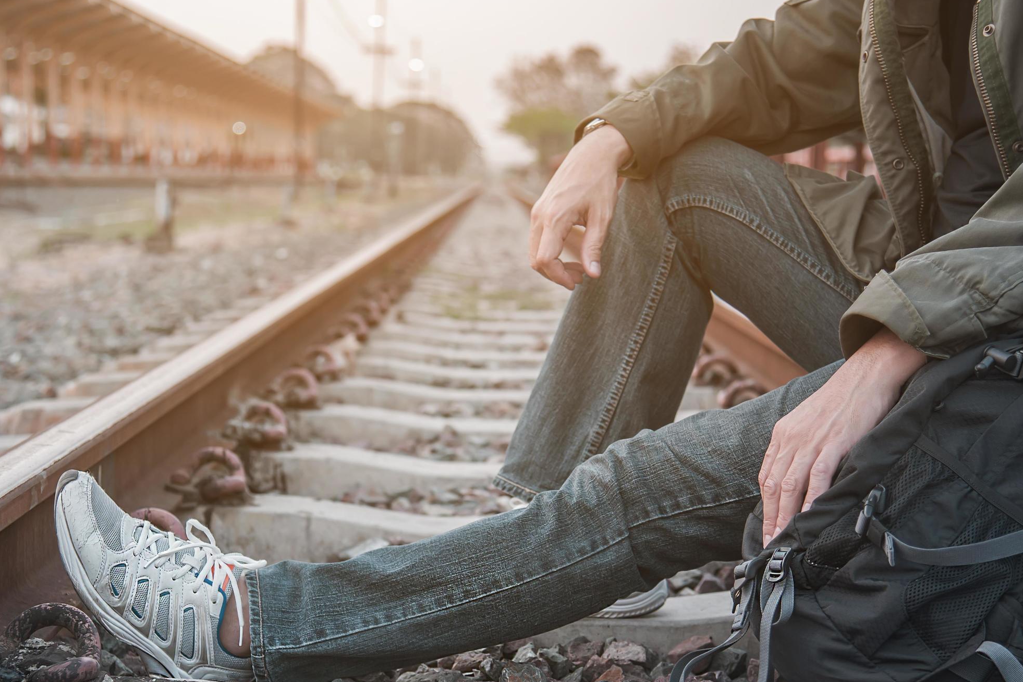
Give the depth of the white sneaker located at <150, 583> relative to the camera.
1.73 m
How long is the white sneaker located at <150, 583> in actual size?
0.28 m
